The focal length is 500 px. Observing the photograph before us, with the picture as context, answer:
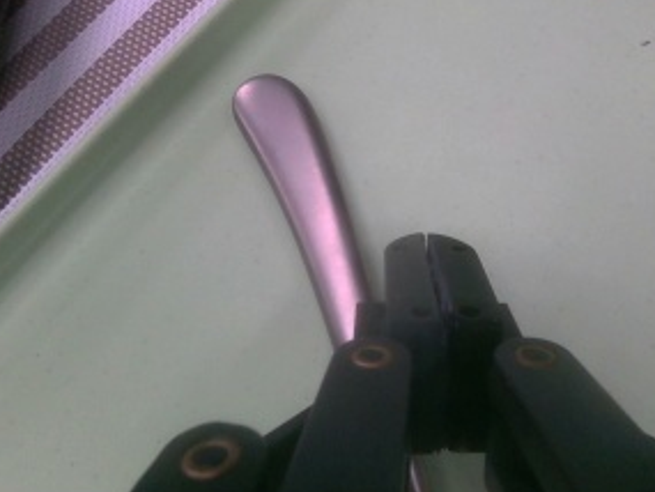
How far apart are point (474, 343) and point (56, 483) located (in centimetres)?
9.7

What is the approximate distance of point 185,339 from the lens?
0.118 metres

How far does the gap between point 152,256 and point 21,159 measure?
0.161 feet

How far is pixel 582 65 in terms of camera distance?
0.125m

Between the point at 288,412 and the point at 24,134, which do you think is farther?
the point at 24,134

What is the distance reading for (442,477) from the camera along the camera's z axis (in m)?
0.086

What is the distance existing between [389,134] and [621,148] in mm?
58

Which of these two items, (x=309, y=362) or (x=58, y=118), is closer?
(x=309, y=362)

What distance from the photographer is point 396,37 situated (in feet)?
0.439

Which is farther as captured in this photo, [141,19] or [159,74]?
[141,19]

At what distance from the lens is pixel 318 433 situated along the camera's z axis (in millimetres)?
57

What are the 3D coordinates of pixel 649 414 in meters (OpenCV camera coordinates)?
(0.070, 0.037, 0.101)

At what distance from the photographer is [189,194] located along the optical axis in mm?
128

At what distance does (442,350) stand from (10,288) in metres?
0.104

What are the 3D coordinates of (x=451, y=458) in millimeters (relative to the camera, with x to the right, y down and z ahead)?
(22, 38, 87)

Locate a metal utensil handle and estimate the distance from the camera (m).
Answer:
[304, 187], 0.122 m

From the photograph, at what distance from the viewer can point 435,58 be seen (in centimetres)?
13.1

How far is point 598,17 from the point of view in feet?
0.422
